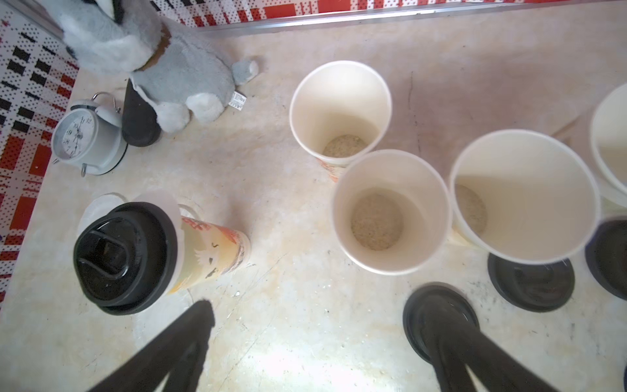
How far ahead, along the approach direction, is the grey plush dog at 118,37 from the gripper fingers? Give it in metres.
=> 0.253m from the fingertips.
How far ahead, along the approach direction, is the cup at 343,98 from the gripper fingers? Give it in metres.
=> 0.184m from the fingertips.
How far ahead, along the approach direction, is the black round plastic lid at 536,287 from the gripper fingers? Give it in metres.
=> 0.128m from the fingertips.
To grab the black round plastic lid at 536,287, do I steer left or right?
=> The black round plastic lid at 536,287? right.
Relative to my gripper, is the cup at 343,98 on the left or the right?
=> That's right.
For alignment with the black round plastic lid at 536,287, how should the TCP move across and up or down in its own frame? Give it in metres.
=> To center the black round plastic lid at 536,287 on the tool axis, the gripper moves 0.265m to the right and 0.126m down.
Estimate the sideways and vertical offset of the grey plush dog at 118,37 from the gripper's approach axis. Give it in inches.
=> In the tool frame, pointing the fingers straight at the grey plush dog at 118,37 calls for a shift of 9.6in to the left and 5.0in up.
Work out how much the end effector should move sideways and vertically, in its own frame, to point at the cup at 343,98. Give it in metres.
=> To line the gripper up with the cup at 343,98 in its own frame, it should move 0.027m to the right and 0.067m up.
